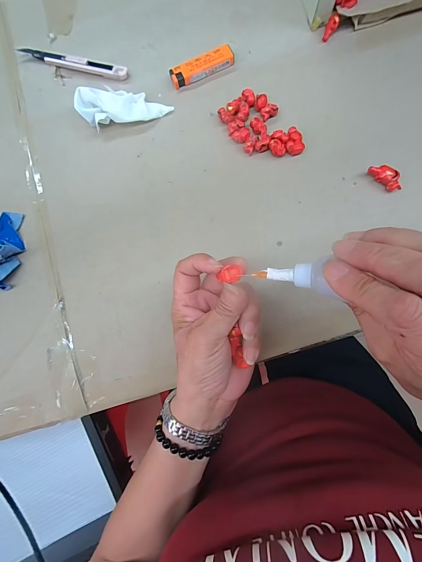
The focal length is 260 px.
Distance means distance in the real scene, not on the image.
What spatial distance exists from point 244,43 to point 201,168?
7.18 inches

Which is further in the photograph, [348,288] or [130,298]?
[130,298]

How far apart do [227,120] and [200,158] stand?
0.053m

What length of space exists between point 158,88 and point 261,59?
5.36 inches

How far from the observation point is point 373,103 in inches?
12.16

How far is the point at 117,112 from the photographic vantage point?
318mm

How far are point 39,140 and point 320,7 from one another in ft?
1.246

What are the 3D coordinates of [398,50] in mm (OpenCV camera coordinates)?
(226, -278, 319)

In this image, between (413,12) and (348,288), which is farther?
(413,12)

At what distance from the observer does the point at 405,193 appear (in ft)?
0.954

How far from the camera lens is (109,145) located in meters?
0.325

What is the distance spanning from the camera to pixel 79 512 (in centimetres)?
50.3

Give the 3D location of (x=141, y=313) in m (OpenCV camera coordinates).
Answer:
(-0.077, 0.036, 0.295)

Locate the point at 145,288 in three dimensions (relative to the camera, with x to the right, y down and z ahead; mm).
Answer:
(-74, 9, 297)

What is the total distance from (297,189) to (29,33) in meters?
0.430

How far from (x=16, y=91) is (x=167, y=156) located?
23.6 cm

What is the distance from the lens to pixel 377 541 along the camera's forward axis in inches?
6.44

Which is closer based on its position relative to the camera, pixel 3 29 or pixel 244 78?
pixel 244 78

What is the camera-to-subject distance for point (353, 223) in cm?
29.4

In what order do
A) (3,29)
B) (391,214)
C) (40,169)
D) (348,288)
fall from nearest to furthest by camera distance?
(348,288)
(391,214)
(40,169)
(3,29)

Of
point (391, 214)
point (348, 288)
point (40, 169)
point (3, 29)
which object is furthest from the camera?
point (3, 29)

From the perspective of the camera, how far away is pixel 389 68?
1.033 ft

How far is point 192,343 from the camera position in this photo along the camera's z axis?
21.1 cm
